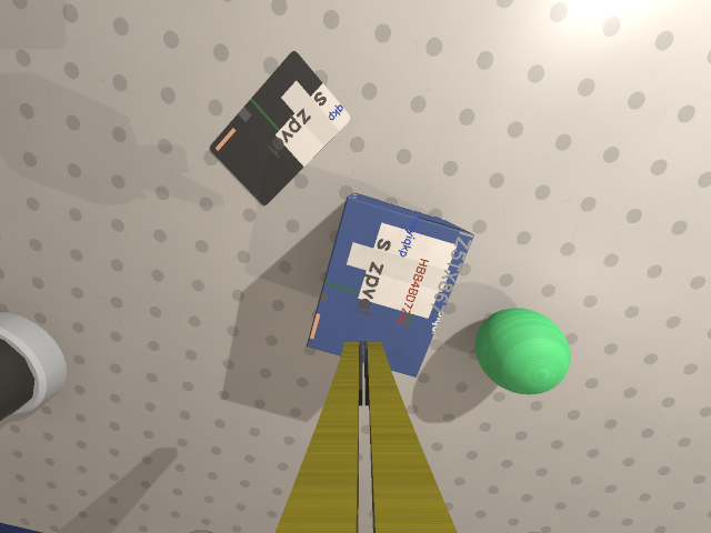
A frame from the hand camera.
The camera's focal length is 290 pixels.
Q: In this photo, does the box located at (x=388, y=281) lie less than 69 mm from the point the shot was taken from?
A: no
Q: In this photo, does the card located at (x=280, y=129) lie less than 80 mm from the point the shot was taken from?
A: no
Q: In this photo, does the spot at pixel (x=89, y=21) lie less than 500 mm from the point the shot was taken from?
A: yes
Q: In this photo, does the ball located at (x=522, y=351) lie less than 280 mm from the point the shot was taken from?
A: yes
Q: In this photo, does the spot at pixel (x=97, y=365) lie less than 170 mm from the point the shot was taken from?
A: no
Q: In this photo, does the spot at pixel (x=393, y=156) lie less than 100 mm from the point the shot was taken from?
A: no
